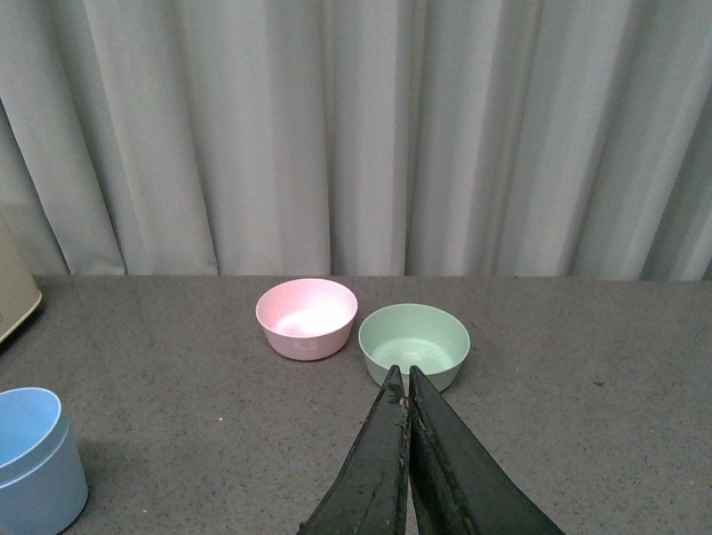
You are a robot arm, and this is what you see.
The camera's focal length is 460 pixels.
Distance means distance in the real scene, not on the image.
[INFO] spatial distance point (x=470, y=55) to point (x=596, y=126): 18.7 centimeters
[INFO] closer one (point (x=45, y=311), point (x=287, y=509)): point (x=287, y=509)
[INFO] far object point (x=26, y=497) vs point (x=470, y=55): point (x=470, y=55)
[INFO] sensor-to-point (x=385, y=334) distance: 53.8 centimeters
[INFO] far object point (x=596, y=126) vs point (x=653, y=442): point (x=596, y=126)
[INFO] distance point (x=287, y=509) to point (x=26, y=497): 18.5 centimeters
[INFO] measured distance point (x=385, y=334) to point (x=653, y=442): 28.5 centimeters
